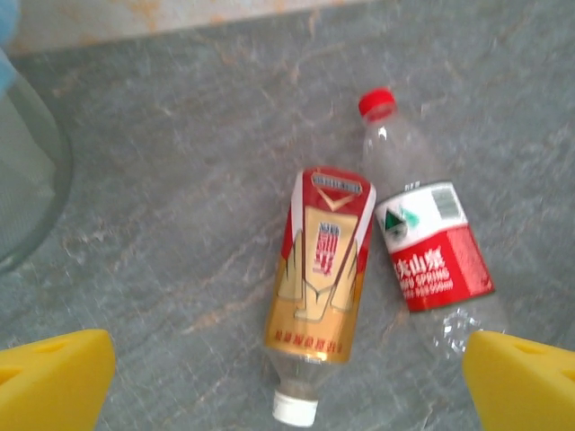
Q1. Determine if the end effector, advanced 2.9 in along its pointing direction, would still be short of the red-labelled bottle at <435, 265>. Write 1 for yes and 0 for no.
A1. 1

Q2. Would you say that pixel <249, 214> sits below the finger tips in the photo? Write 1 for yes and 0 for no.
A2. 0

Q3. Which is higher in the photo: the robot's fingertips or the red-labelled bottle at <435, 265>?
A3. the red-labelled bottle at <435, 265>

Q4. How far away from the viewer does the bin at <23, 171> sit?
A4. approx. 10.6 in

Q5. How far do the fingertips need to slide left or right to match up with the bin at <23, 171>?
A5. 8.0 in left

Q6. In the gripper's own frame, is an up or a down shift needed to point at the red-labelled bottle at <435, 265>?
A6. down

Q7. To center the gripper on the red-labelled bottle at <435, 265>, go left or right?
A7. right

